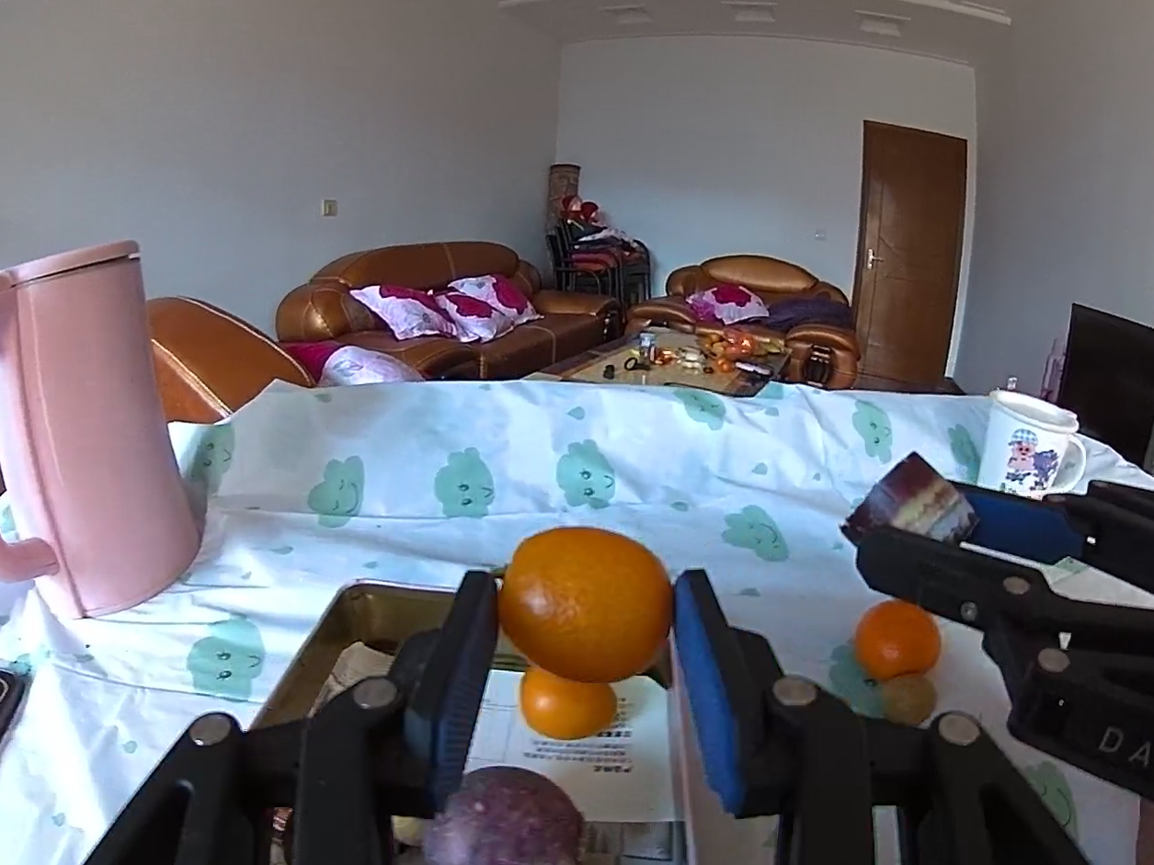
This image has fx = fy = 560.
To drag the pink kettle at (102, 510) away from the white mug at (1032, 448), should I pull it rightward in the picture?
Answer:
no
Is this statement false or true: the white mug at (1032, 448) is not to the left of the larger orange at (582, 597)?
Answer:
true
Suppose the picture is reflected across a vertical line. Would the larger orange at (582, 597) then sit to the right or left of the pink kettle at (102, 510)?
Answer:
left
With scissors working down from the picture's top, which of the larger orange at (582, 597) or the white mug at (1032, 448) do they reach first?
Answer:
the white mug
Suppose the pink kettle at (102, 510) were placed in the larger orange at (582, 597)'s spot. Would it appear larger in the camera image than it does now?
Answer:
yes
